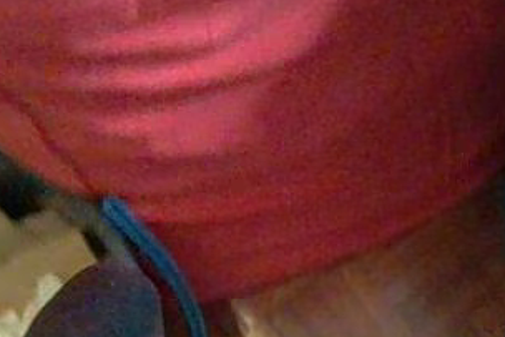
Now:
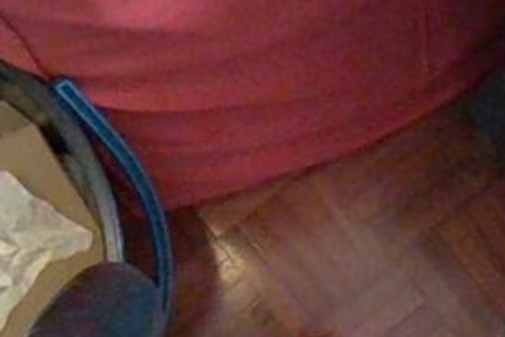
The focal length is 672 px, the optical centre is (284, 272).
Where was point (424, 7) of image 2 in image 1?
[448, 114]
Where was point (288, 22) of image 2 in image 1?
[319, 138]
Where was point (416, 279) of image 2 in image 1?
out of view
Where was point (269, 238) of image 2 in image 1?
[300, 327]
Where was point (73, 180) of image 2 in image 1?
hidden
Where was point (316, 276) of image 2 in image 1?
out of view
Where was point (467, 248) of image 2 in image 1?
[497, 334]
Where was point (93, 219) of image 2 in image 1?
hidden
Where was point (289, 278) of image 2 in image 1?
out of view
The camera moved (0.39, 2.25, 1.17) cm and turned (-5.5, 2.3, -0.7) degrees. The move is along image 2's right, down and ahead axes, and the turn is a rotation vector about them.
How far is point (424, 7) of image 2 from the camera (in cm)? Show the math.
Match in image 1: (448, 114)
Lens distortion: small
With the camera's turn undone = (448, 114) rotated by (5.5, -2.3, 0.7) degrees = (426, 48)
Disparity in y = 48 - 7 = 41 px
Pixels from centre = 48 - 272 = -224 px
Depth = (focal length * move down - pixels from centre * move ahead) / disparity = (672 * 2.25 - (-224) * 1.17) / 41 = (1512 - (-262.08)) / 41 = 1774.08 / 41 = 43.3 cm
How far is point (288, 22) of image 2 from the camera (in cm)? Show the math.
Match in image 1: (319, 138)
Lens distortion: small
With the camera's turn undone = (319, 138) rotated by (5.5, -2.3, 0.7) degrees = (295, 70)
Disparity in y = 70 - 22 = 48 px
Pixels from centre = 70 - 272 = -202 px
Depth = (focal length * move down - pixels from centre * move ahead) / disparity = (672 * 2.25 - (-202) * 1.17) / 48 = (1512 - (-236.34)) / 48 = 1748.34 / 48 = 36.4 cm
